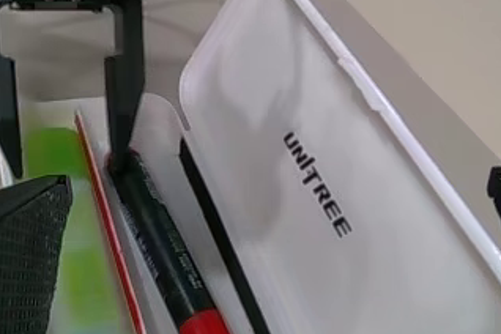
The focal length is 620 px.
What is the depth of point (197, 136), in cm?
31.4
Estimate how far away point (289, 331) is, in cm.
24.7
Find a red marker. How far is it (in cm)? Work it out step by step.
Pixel: (202, 328)
Edges: (159, 288), (197, 269)
Size in the image = √((197 - 159)² + (288 - 269)²) = 42 px
Real size ≈ 1.7 cm
Distance = focal length · real size / size in the image = 620 · 1.7 / 42 = 25.1 cm
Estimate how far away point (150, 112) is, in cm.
33.9
